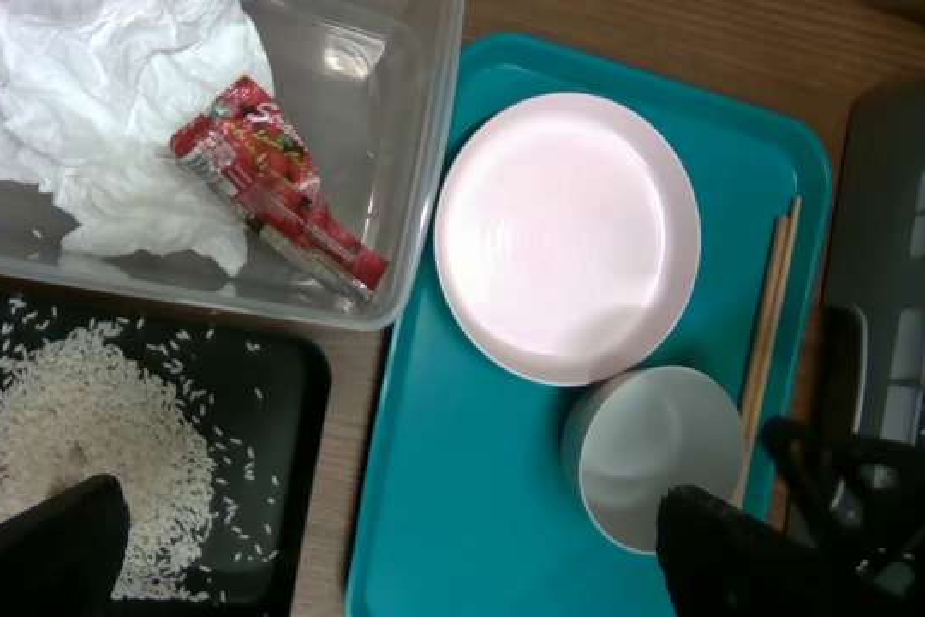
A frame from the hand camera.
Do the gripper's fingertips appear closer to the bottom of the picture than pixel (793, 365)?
Yes.

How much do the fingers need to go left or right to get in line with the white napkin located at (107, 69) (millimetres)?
150 mm left, more or less.

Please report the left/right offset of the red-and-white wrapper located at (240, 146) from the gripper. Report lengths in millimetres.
About 81 mm left.

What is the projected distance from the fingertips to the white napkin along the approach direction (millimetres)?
242 mm in the pointing direction.

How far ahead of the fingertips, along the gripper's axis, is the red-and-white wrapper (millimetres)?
About 230 mm.

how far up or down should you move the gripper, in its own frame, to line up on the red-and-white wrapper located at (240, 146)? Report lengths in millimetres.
It's 21 mm up in the gripper's frame.

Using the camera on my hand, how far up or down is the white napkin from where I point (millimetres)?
I'd say 59 mm up.

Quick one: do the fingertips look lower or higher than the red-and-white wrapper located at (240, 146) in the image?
The fingertips are lower in the image.

